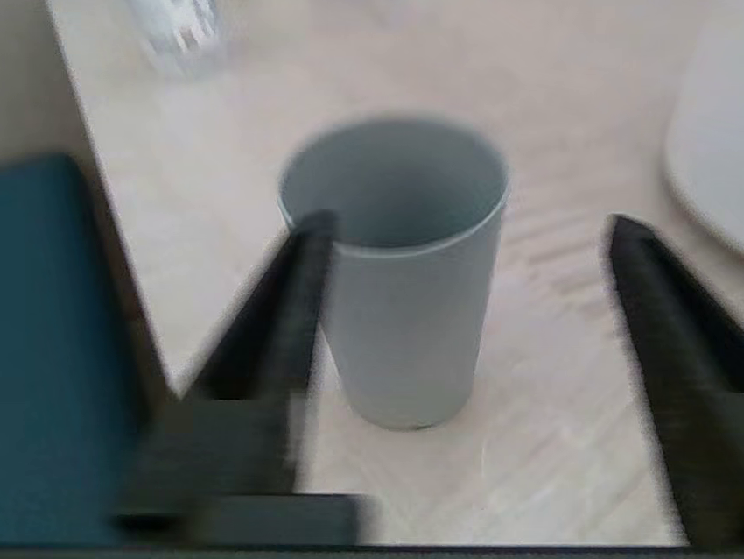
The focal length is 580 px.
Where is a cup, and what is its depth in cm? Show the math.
Pixel: (406, 174)
Endpoints: (353, 407), (407, 118)
Size in pixels = √((407 − 353)² + (407 − 118)²) = 294 px
Actual size ≈ 12.0 cm
Depth = focal length × actual size / size in pixels = 580 × 12.0 / 294 = 23.7 cm
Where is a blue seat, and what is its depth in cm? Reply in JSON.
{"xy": [2, 408], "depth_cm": 59.6}
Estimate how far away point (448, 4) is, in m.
0.618
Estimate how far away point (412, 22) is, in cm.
58.3
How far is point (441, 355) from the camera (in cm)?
20.4
